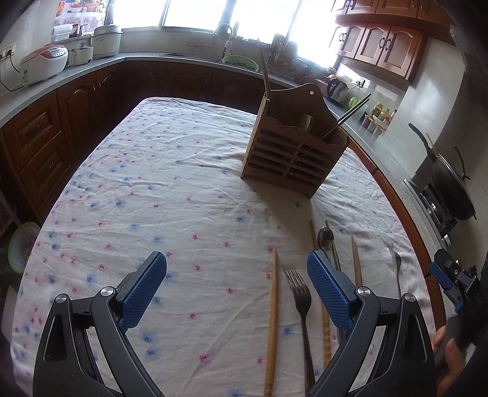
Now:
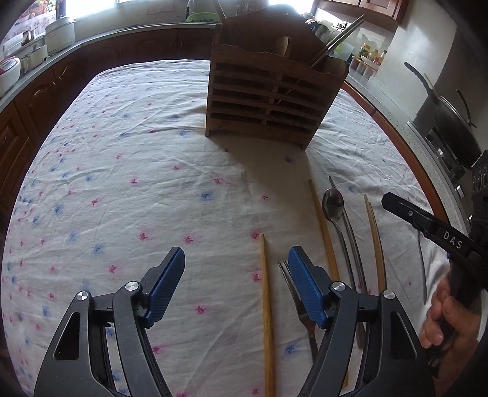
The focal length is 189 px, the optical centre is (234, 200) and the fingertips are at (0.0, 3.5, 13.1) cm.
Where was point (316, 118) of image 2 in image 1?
[321, 175]
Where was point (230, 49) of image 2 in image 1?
[271, 121]
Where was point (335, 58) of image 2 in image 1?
[341, 131]
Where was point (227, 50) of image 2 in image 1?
[269, 121]
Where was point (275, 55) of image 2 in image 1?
[300, 129]
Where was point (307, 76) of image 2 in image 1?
[319, 146]
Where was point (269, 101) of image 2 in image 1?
[290, 161]
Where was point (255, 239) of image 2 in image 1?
[270, 252]
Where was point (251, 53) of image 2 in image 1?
[285, 126]
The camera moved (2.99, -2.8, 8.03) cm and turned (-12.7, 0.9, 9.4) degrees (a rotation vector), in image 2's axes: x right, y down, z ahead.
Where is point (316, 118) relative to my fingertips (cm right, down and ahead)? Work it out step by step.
Same point in image 1: (321, 175)
Lens distortion: too large to triangulate
Estimated depth: about 20.1 cm
Right of the camera: about 10.0 cm
Down from the camera: about -10.1 cm
From the fingertips = (right, down, depth) - fingertips = (10.0, -10.1, 20.1) - (0.0, 3.5, 13.1) = (10.0, -13.6, 7.0) cm
Between the fingers? no
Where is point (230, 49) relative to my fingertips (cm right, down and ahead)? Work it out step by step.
Same point in image 1: (271, 121)
Lens distortion: too large to triangulate
Estimated depth: about 13.4 cm
Right of the camera: about -0.4 cm
Down from the camera: about -14.0 cm
From the fingertips = (right, down, depth) - fingertips = (-0.4, -14.0, 13.4) - (0.0, 3.5, 13.1) = (-0.4, -17.5, 0.3) cm
Between the fingers? no
